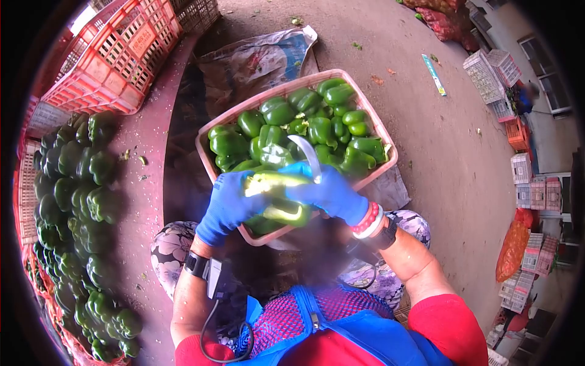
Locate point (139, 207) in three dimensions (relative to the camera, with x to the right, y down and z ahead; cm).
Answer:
(-40.0, 3.1, 34.4)

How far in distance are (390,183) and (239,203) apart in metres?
0.764

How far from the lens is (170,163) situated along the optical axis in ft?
1.970

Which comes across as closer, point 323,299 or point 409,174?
point 323,299

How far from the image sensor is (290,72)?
751 mm

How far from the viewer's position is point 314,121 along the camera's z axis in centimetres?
48.3

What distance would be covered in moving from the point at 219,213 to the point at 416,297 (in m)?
0.352

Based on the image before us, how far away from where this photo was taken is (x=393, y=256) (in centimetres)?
29.7

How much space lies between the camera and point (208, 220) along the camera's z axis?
0.272m

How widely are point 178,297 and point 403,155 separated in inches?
40.42

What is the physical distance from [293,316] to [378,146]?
48.8cm

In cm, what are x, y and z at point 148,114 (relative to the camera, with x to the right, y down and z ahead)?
(-40.2, -21.6, 34.7)

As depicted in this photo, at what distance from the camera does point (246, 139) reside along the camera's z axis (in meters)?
0.474

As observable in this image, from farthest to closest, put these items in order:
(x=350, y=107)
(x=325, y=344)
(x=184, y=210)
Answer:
1. (x=184, y=210)
2. (x=350, y=107)
3. (x=325, y=344)

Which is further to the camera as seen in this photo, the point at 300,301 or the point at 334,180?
the point at 334,180

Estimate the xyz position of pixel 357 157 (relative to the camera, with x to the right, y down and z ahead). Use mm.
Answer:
(149, -96, 459)

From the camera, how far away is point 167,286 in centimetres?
26.4

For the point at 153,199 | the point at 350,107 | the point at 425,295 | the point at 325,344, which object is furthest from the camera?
the point at 350,107

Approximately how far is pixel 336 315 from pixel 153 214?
17.15 inches

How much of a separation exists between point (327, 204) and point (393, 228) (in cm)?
12.6

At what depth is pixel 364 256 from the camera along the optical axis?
322mm

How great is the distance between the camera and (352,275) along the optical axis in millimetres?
393

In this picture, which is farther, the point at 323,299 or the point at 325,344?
the point at 323,299
